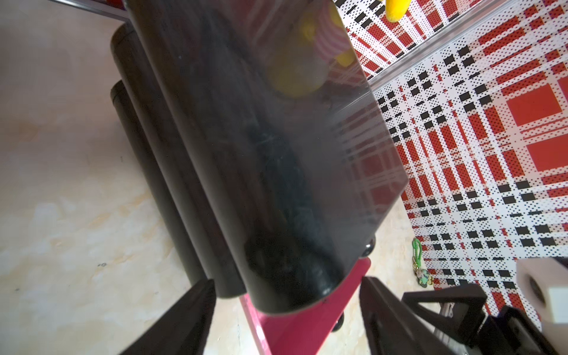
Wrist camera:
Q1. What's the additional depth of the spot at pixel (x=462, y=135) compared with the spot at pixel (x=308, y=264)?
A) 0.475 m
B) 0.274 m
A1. A) 0.475 m

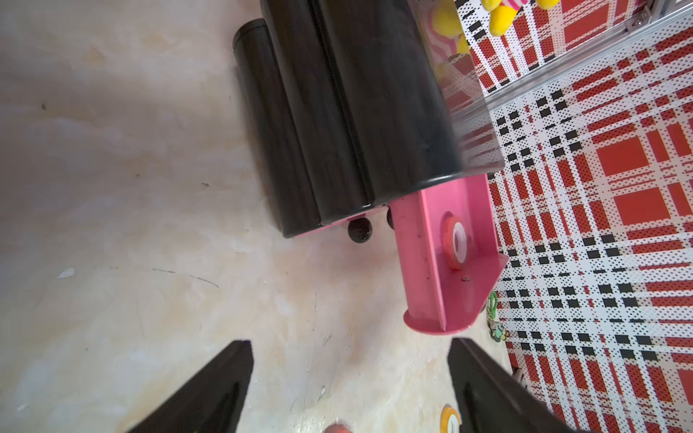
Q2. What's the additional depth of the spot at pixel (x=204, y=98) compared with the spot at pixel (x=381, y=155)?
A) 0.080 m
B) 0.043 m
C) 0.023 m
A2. A) 0.080 m

